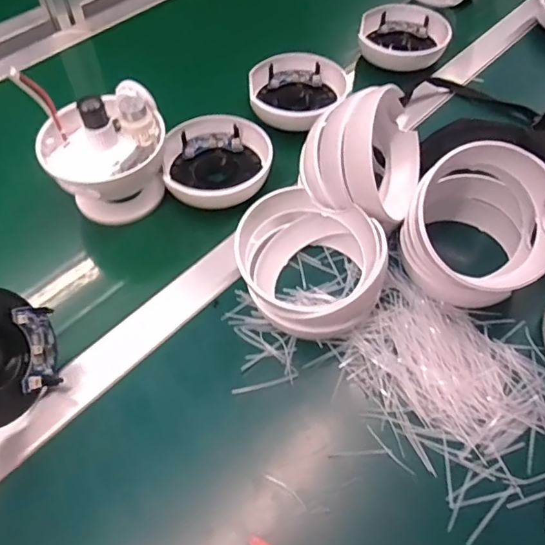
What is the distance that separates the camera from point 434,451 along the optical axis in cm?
37.8

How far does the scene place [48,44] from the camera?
735 millimetres

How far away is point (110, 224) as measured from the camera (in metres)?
0.523

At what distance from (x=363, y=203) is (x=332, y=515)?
0.242 metres

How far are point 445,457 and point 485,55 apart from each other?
0.607m

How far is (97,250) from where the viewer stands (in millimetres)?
551

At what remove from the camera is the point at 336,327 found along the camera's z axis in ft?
1.379

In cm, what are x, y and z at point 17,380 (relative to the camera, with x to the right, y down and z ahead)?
(-19.4, 8.2, 38.1)

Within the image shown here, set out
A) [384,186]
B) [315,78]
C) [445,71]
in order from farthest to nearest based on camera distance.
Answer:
[445,71] > [315,78] > [384,186]

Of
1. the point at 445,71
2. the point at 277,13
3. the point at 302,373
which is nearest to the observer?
the point at 302,373

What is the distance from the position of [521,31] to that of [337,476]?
0.673 metres

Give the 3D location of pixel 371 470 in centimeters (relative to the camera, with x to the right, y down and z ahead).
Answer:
(7.3, 14.7, 37.1)

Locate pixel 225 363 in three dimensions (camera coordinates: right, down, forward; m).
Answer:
(-0.039, 0.075, 0.416)

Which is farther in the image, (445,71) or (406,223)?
(445,71)

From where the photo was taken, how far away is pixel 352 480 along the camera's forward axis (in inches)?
14.40

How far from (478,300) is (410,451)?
15.0cm

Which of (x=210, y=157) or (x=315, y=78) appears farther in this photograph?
(x=315, y=78)

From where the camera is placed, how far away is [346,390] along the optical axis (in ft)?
1.324

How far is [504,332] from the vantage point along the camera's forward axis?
17.35 inches

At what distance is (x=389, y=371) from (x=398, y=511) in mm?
104

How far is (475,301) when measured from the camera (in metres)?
0.444

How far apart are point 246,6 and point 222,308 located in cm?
157.4

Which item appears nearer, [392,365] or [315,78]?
[392,365]
